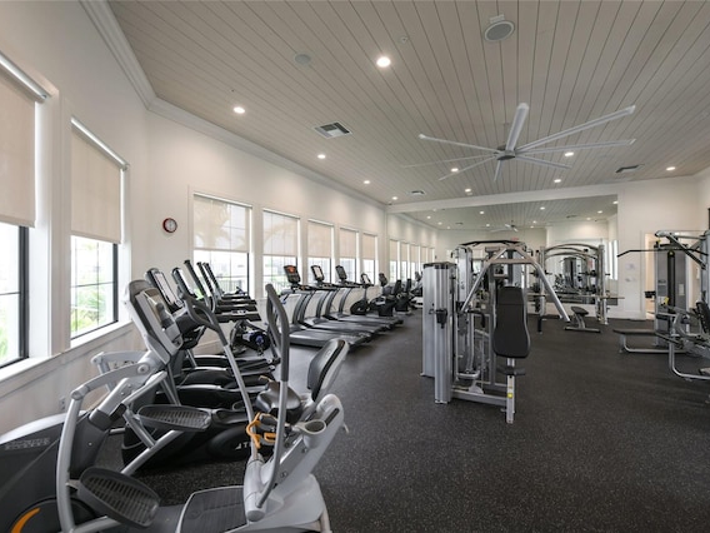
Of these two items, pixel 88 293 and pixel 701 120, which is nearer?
pixel 88 293

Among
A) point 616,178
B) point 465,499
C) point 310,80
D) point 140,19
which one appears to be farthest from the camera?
point 616,178

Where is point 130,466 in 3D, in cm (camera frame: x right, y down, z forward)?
(-134, 119, 190)

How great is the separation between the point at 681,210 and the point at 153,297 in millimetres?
10610

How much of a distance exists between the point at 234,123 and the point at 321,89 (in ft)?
5.62

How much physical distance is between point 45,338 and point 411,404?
297 cm

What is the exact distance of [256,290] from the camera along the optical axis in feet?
19.1

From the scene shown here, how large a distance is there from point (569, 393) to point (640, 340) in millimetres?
3604

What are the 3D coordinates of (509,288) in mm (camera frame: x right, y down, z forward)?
(1521, 216, 3281)

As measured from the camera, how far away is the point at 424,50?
126 inches

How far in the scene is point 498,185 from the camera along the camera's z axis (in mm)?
8429

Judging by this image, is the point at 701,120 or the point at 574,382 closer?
the point at 574,382

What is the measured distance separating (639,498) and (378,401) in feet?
6.48

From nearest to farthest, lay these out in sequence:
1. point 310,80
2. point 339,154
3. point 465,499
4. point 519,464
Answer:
point 465,499 < point 519,464 < point 310,80 < point 339,154

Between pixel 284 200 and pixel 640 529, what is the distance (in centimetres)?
628

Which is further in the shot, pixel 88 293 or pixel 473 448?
pixel 88 293

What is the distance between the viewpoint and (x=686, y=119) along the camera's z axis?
4.74 meters

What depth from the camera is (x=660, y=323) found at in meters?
5.58

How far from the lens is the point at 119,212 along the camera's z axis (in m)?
3.41

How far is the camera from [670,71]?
11.8 feet

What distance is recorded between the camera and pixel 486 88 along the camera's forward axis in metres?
3.87

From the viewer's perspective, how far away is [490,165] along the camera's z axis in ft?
21.9

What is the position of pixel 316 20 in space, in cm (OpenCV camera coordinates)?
(-33, -211, 279)
